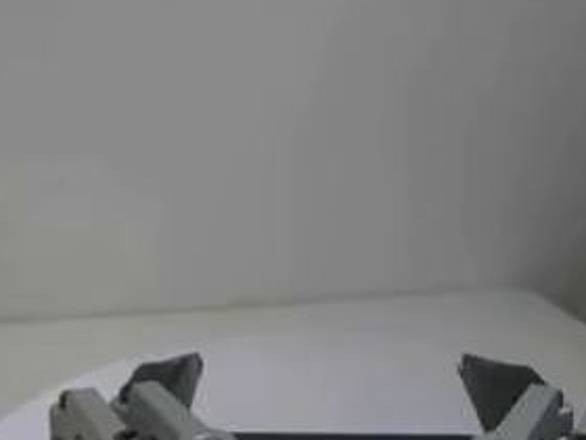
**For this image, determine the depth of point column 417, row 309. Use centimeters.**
64.4

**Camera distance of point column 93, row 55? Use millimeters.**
619

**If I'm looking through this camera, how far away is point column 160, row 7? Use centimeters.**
61.3

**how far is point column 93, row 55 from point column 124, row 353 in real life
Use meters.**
0.266

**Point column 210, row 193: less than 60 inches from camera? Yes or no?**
yes

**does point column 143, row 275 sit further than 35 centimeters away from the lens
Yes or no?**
yes

